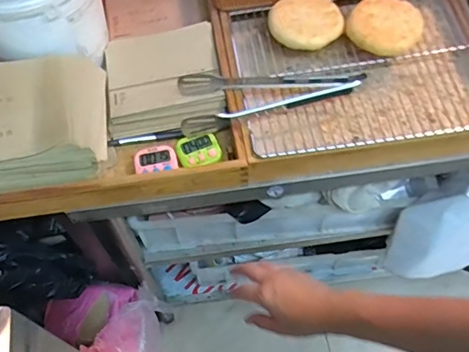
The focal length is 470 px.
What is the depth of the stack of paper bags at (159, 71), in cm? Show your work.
Opposite edges: (107, 88), (218, 68)
Actual size ≈ 18.6 cm
Size in pixels = √((218 − 107)² + (88 − 68)²) = 113 px
Depth = focal length × actual size / size in pixels = 470 × 18.6 / 113 = 77.4 cm
